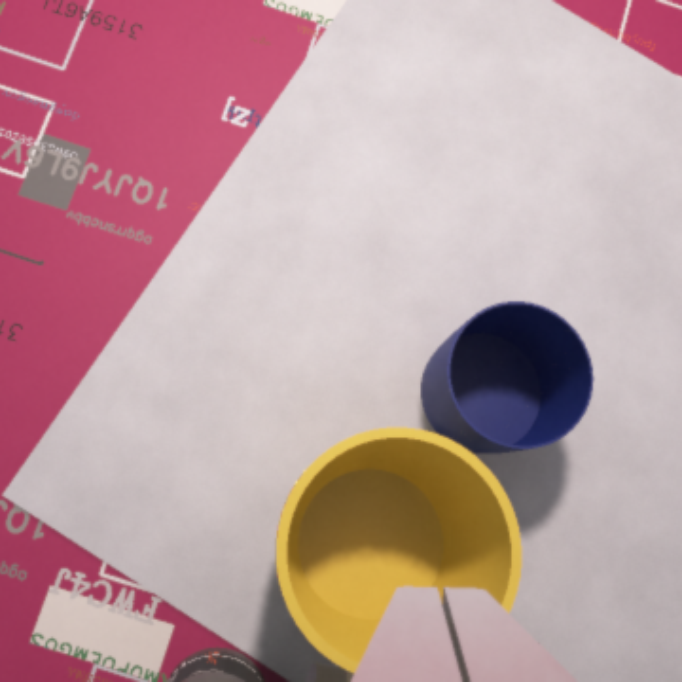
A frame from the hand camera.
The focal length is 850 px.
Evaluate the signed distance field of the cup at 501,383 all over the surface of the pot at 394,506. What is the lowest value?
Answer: 1.4 cm.
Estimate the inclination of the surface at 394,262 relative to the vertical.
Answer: 90°.
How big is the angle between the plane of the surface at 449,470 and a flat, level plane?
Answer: 85°.
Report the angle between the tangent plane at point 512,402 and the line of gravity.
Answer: 90°.
